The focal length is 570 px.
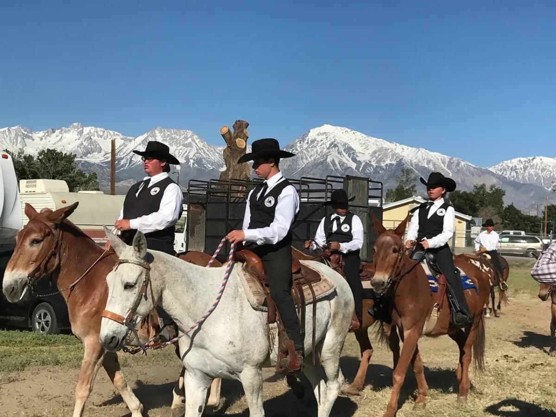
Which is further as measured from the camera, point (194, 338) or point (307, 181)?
point (307, 181)

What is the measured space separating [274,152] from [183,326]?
161 centimetres

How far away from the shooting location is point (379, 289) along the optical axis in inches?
238

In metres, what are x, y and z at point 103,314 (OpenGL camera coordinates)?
(-1.20, -0.73, -3.89)

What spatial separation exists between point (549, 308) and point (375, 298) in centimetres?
1192

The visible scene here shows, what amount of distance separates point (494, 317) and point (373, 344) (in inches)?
211

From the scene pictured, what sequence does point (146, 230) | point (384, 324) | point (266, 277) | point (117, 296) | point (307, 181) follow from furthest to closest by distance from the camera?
point (307, 181) → point (384, 324) → point (146, 230) → point (266, 277) → point (117, 296)

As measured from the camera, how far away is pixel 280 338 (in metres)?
4.60

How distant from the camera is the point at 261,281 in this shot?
4.61 meters

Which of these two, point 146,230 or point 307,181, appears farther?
point 307,181

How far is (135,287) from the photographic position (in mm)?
3941

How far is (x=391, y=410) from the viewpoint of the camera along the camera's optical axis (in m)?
6.20

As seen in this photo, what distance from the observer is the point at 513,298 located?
18.6 metres

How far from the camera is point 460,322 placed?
6941mm

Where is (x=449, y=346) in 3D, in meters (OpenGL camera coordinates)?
(3.30, -2.65, -10.95)

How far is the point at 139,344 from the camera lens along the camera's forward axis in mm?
4285

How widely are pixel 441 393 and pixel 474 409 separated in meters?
0.76

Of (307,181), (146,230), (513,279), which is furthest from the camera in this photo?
(513,279)

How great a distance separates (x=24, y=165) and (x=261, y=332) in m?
43.3

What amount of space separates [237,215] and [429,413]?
32.5 feet

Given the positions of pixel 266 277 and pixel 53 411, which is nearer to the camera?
pixel 266 277

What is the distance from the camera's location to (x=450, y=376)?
859cm

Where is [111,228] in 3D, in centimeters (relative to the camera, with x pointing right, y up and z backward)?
(-511, -60, -1745)
